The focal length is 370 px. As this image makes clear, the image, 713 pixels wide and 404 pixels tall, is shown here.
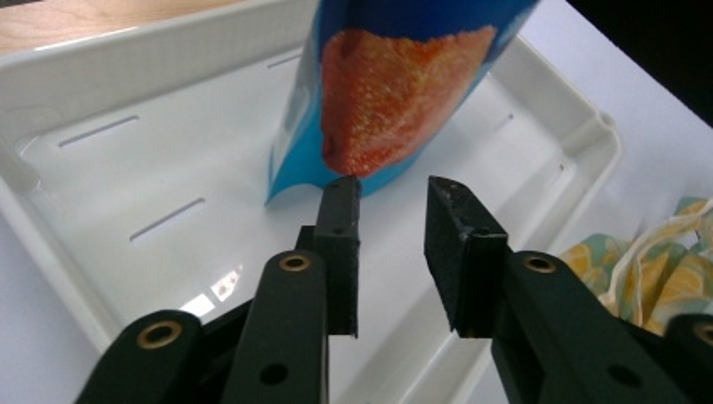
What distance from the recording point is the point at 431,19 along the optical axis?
0.356ft

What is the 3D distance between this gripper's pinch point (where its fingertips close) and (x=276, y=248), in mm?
79

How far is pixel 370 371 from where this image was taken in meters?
0.163

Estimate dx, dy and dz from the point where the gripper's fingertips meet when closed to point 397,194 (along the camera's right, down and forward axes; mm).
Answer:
(14, -11, 101)

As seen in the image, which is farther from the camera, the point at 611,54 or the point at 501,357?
the point at 611,54

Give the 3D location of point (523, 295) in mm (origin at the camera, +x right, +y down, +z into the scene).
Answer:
(30, 17, 64)

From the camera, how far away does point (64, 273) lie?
0.359 feet

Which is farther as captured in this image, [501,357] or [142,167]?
[142,167]

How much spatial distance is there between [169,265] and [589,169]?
28.0 centimetres

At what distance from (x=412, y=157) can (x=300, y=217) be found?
0.220 feet

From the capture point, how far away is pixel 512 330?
0.072m

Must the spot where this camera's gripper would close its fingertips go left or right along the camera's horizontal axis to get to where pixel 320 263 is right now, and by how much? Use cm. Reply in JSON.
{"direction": "left", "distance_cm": 1.8}

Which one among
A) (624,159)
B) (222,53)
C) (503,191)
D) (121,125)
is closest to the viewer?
(121,125)

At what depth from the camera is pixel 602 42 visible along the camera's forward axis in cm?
42.1

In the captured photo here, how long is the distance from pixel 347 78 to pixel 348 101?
10 mm

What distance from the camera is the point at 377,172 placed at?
0.597 ft

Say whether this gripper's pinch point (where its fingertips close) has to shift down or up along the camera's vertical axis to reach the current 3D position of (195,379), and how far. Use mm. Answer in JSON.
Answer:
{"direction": "down", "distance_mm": 21}

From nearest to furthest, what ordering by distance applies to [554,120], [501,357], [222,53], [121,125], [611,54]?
1. [501,357]
2. [121,125]
3. [222,53]
4. [554,120]
5. [611,54]

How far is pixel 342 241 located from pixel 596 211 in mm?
273

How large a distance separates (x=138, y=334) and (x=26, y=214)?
0.302 ft

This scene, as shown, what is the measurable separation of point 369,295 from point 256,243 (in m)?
0.060

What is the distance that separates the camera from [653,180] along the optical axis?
321 millimetres

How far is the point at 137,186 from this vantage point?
164 mm

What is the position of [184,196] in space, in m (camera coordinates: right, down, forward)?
(-0.080, -0.002, 0.169)

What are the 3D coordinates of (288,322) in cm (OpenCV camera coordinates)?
(-1.0, 1.9, 5.7)

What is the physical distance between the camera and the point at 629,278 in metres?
0.208

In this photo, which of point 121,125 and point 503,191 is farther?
point 503,191
